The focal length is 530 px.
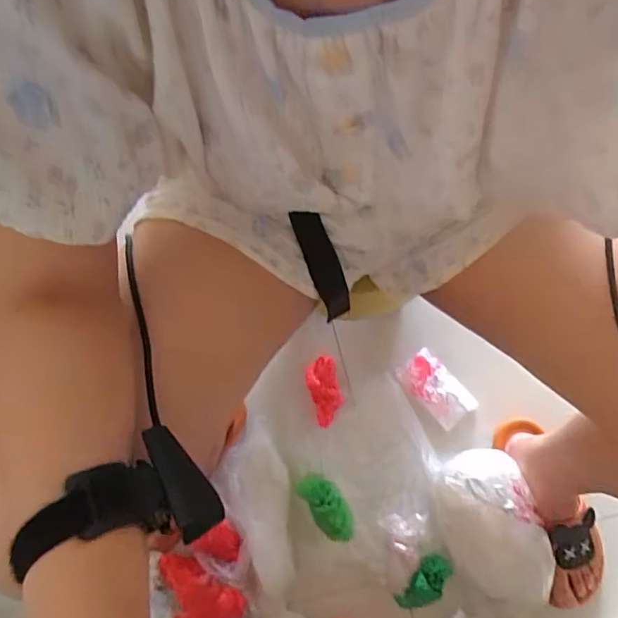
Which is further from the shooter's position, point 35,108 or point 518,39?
point 35,108

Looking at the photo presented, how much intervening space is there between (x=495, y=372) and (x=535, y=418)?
9.6 centimetres

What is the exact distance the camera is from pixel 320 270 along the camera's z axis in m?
0.522

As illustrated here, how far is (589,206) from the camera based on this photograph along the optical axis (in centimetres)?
27.7

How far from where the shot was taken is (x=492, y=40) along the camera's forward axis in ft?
0.780

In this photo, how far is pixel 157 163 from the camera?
1.155 feet

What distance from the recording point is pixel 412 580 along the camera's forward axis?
753 millimetres

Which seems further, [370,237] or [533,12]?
[370,237]

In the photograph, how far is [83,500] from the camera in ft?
0.898

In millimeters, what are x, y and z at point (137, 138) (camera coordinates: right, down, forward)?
(-105, -104, 321)

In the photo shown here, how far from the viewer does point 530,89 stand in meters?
0.257

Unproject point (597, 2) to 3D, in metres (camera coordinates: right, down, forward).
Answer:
(0.114, -0.121, 0.208)

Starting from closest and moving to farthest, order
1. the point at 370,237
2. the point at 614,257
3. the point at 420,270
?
1. the point at 614,257
2. the point at 370,237
3. the point at 420,270

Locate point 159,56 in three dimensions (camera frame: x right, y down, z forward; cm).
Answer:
(-7.7, -13.1, 27.4)

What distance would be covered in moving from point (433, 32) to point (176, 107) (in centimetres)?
14.6

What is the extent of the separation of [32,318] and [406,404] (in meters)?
0.638

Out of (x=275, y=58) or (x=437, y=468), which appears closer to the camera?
(x=275, y=58)

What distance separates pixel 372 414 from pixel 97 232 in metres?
0.619

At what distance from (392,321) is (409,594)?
41.3 cm

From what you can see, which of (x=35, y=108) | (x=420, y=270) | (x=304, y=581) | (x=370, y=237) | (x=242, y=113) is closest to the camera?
(x=35, y=108)

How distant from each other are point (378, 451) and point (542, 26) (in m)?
0.698

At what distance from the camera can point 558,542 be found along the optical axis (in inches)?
29.27

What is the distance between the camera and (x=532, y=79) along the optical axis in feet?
0.823
